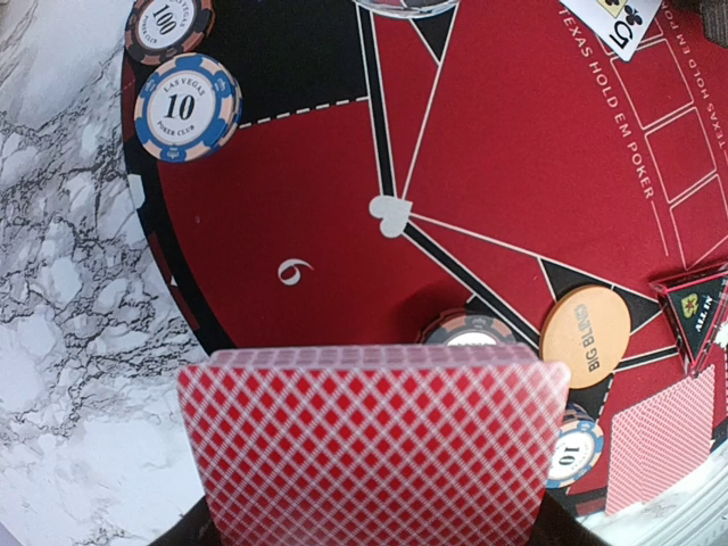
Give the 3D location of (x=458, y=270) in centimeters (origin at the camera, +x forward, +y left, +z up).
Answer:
(14.7, -3.4, 0.4)

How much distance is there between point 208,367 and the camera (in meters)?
0.05

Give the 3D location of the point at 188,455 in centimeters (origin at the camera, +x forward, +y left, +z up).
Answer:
(16.7, 9.3, -8.9)

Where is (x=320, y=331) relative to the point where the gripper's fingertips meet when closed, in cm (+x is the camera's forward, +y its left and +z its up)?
(5.9, 2.1, 3.3)

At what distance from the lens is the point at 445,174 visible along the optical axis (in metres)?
0.14

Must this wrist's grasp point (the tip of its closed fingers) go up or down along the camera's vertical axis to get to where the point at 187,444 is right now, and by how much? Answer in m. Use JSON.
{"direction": "down", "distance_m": 0.029}

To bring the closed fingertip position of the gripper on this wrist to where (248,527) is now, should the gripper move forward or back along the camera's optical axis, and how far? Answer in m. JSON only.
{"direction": "back", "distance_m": 0.032}

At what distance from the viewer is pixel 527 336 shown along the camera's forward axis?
0.15m

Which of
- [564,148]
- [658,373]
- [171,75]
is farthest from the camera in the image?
[658,373]

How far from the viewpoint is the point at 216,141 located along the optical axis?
0.12 metres

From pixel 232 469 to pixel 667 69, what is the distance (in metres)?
0.23

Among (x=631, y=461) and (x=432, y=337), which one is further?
(x=631, y=461)

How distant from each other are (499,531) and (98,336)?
0.18m

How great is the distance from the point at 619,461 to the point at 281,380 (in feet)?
0.70

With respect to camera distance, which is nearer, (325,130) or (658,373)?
(325,130)

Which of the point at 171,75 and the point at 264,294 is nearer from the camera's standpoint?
the point at 171,75

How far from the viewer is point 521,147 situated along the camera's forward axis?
13.8cm

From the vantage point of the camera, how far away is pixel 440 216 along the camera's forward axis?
0.469 feet

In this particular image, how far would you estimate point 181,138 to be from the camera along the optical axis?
4.64 inches

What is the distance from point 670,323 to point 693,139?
94mm

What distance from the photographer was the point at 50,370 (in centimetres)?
15.7

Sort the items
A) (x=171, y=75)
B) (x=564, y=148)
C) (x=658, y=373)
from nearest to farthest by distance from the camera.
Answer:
1. (x=171, y=75)
2. (x=564, y=148)
3. (x=658, y=373)

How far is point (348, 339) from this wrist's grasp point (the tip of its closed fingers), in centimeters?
6.7

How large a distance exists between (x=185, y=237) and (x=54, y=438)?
16.8 cm

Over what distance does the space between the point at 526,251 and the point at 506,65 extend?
76mm

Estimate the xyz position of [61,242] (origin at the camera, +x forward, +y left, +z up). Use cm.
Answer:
(14.3, 14.8, 1.8)

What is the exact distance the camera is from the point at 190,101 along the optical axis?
0.378 feet
